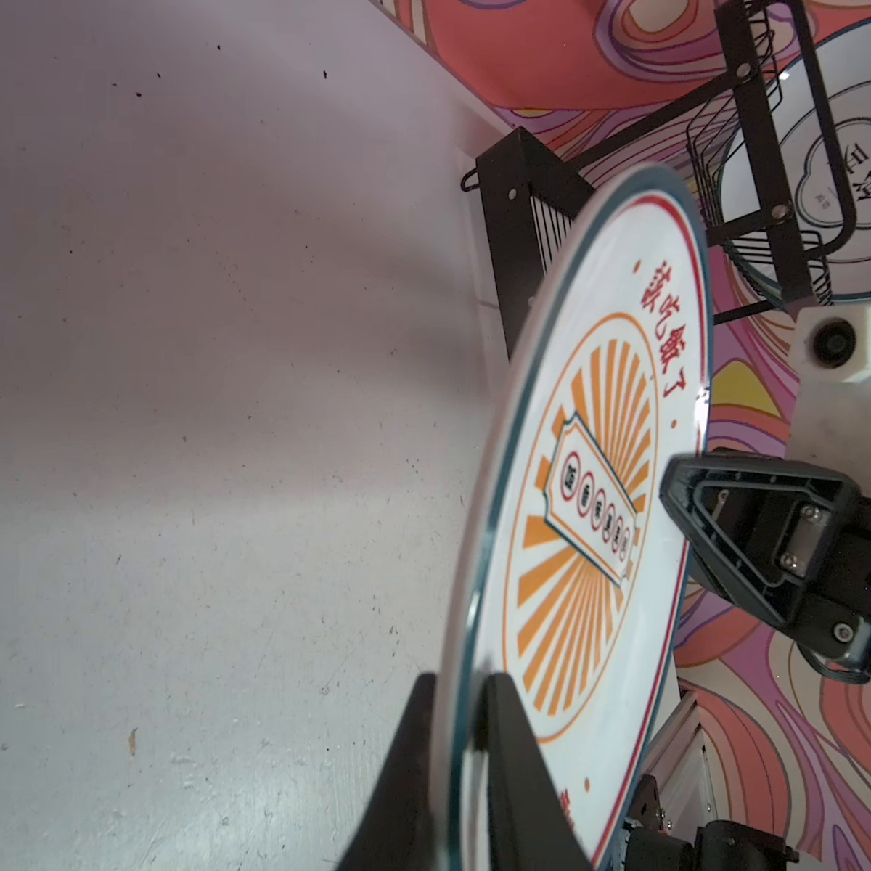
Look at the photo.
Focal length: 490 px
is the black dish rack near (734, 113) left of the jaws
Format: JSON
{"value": false}
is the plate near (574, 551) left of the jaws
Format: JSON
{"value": false}
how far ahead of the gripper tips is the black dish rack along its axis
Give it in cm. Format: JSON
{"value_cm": 35.5}
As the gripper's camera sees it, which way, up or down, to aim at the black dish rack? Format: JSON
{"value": "up"}
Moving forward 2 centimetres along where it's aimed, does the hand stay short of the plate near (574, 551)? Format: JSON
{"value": true}
